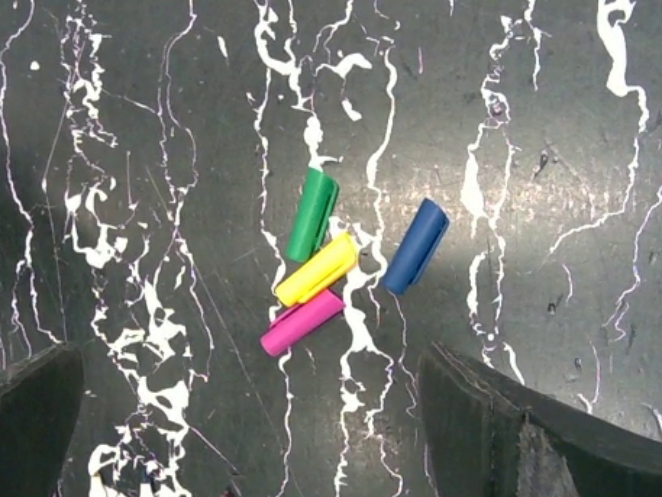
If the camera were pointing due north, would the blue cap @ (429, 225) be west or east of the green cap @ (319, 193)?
east
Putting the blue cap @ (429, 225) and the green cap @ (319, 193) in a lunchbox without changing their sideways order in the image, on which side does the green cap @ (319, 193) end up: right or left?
left
